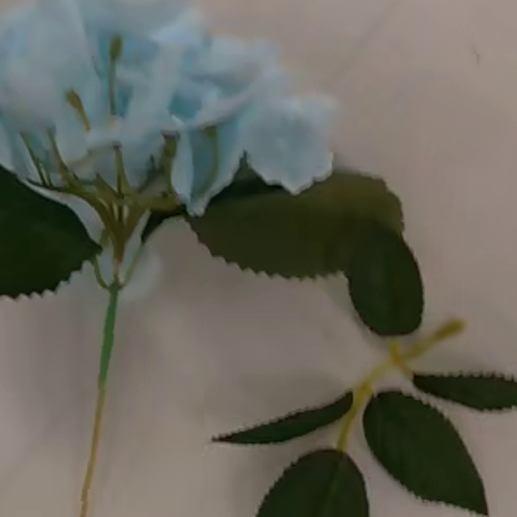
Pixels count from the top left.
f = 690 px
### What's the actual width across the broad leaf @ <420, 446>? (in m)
Approx. 0.029m

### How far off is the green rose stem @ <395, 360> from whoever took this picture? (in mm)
Approx. 274mm

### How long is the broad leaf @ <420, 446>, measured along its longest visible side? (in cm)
Approx. 6.0cm

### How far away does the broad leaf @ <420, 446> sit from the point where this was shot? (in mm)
Approx. 265mm

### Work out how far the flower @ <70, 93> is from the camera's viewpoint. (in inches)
Approx. 9.6in

